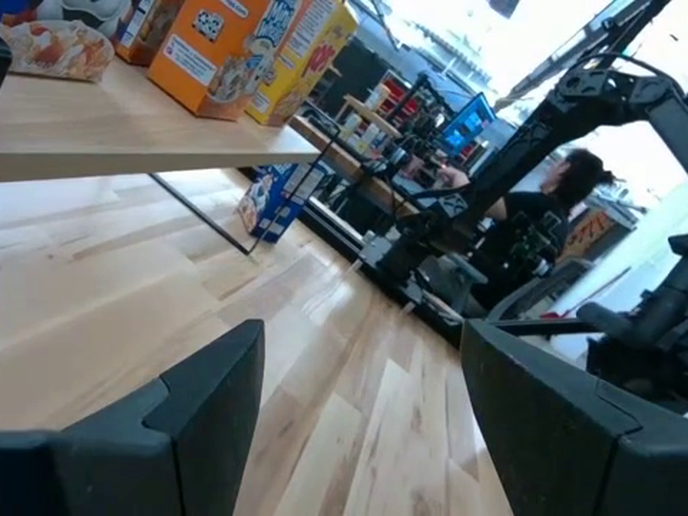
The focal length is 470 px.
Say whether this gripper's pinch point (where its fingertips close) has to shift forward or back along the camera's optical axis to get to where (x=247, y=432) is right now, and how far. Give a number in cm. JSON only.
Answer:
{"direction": "back", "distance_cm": 2.0}

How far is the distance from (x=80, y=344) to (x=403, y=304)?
21.37 inches

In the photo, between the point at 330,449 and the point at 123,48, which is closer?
the point at 123,48

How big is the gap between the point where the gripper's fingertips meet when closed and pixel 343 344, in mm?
417

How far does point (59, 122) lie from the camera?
0.172 m

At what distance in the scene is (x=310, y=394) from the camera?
40.5cm

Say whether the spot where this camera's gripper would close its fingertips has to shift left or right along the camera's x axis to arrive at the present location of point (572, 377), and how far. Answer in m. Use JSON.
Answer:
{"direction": "right", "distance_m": 0.032}

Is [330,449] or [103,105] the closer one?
[103,105]

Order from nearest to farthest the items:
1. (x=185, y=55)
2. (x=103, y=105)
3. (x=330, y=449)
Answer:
(x=103, y=105), (x=185, y=55), (x=330, y=449)

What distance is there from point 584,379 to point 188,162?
0.218m

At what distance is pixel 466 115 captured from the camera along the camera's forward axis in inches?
129.18

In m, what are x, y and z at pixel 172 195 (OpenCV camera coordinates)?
(-0.202, -0.074, 0.541)

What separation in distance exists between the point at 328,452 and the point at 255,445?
69mm

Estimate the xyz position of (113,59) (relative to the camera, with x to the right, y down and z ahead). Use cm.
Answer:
(-14.0, -12.1, 27.7)

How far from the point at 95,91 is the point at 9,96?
6.2cm

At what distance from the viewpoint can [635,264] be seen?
4042 millimetres

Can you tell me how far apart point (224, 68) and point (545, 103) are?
1.685 feet

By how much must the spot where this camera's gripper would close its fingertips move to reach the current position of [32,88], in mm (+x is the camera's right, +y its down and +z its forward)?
(-129, -87, 68)

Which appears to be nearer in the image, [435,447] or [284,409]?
[284,409]

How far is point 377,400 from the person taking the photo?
1.542ft

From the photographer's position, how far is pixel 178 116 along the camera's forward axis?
10.69 inches

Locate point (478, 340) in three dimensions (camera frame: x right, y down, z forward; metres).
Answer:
(0.028, 0.017, 0.098)

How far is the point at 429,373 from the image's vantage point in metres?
0.614

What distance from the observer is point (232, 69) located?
0.296 m

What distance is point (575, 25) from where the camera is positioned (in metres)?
3.692

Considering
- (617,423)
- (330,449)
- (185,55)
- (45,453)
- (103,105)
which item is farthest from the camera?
(330,449)

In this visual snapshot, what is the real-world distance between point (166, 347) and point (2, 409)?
0.119 metres
